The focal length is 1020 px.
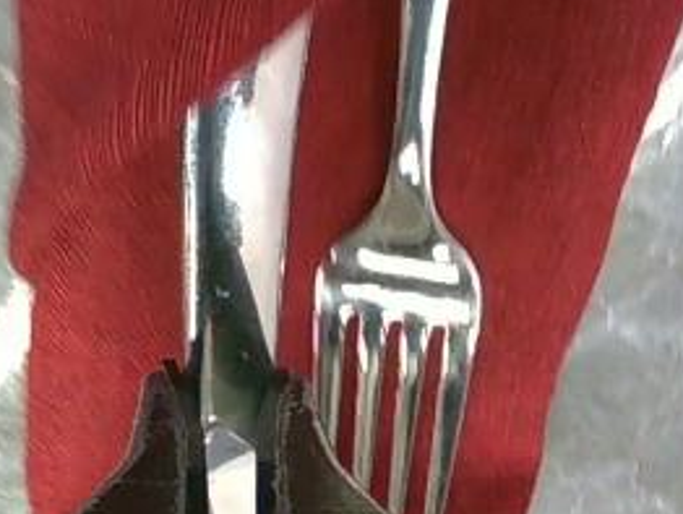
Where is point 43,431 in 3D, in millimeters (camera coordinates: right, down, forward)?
(-57, 33, 190)

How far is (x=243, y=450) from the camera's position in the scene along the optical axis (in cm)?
11.1

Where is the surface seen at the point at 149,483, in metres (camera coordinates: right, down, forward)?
(-0.019, 0.022, 0.099)

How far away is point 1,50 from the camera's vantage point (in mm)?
151

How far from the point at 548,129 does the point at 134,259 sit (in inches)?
2.62

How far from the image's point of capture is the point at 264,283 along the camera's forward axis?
0.135 m

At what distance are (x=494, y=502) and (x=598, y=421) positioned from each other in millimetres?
26

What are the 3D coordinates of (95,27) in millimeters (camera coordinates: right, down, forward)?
(-33, -31, 135)

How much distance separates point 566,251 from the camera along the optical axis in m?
0.172

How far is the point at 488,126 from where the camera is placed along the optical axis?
0.508ft

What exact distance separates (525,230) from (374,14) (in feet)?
0.152

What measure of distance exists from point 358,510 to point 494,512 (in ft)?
0.382

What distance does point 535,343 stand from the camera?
0.182 m

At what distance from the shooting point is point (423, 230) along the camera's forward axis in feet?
0.530

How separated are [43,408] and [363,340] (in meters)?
0.063

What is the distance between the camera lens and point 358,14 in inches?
5.55

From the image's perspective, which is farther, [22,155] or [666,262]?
[666,262]

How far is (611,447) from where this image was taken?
0.692 ft

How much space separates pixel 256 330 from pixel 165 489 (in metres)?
0.039
